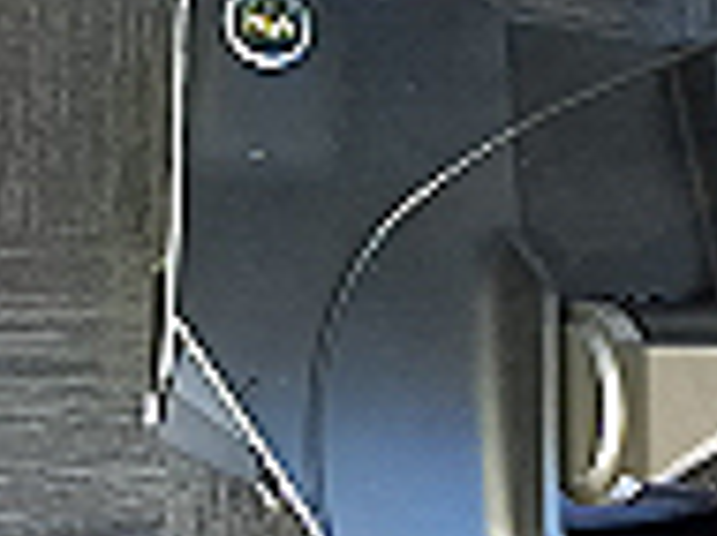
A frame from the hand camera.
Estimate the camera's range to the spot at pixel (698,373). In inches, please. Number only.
12.1
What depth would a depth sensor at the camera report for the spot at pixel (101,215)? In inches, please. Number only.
26.7
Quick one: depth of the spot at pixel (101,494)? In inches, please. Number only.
25.5
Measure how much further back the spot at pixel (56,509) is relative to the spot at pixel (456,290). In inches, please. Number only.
7.8
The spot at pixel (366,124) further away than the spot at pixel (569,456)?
yes
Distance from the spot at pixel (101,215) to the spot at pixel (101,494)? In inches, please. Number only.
10.2
